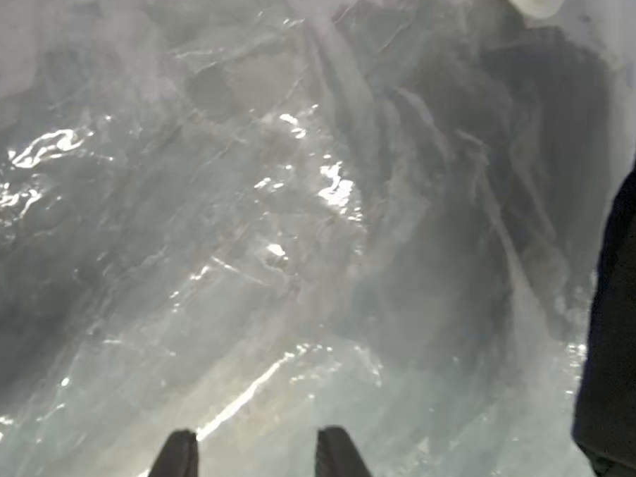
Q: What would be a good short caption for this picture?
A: Close-up of wrinkled clear plastic
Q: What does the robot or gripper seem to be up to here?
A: Possibly handling a sheet or bag of plastic
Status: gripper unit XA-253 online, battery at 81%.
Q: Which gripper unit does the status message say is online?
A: XA-253
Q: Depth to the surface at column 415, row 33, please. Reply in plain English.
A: Close to 216 millimetres.
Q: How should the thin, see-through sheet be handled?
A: Grip it gently by a fold so it doesn't tear or get punctured.
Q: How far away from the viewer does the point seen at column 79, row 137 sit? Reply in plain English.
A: The point seen at column 79, row 137 sits about 132 millimetres away.
